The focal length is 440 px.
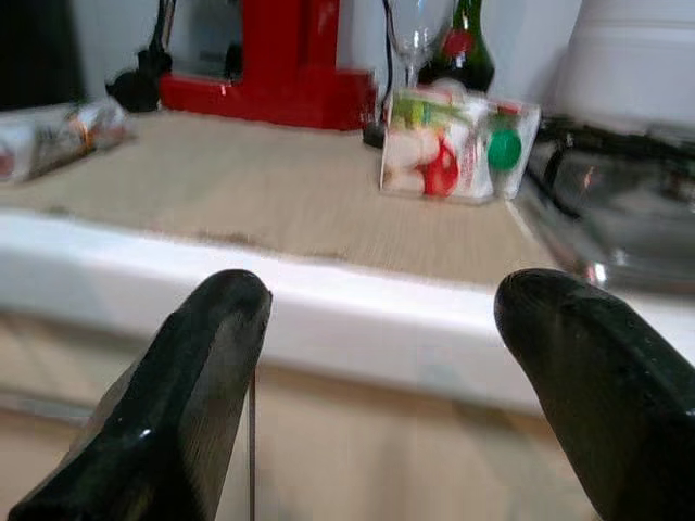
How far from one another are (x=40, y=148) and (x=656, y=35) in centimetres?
52.3

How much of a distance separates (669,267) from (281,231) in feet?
0.630

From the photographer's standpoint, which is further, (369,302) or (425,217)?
(425,217)

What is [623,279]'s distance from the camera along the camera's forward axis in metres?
0.203

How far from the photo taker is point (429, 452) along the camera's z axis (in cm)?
21.8

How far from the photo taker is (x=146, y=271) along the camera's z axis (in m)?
0.190

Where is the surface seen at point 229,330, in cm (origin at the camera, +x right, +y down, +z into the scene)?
(-2.0, 1.3, 7.6)

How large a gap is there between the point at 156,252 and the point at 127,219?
0.136ft

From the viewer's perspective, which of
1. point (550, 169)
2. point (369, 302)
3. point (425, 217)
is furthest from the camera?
point (550, 169)

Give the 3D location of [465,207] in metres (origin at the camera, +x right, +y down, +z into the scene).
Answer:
(0.080, -0.032, 0.294)

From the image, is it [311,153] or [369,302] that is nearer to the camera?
[369,302]

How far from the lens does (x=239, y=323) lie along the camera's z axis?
8.1 cm

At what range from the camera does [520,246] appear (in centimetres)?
24.5

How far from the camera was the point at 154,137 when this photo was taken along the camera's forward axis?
0.393 metres

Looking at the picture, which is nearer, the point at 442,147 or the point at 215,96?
the point at 442,147

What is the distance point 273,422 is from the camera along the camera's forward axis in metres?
0.227

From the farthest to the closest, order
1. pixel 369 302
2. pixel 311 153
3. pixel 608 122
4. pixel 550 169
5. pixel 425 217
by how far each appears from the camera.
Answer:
pixel 608 122
pixel 311 153
pixel 550 169
pixel 425 217
pixel 369 302

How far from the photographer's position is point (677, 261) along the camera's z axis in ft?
0.713

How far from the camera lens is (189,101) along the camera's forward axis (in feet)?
1.713

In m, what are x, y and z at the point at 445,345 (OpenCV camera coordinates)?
(0.040, 0.036, 0.175)

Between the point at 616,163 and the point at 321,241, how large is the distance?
0.264m

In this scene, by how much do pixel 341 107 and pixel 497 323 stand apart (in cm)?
45.0

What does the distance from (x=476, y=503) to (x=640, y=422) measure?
0.202m
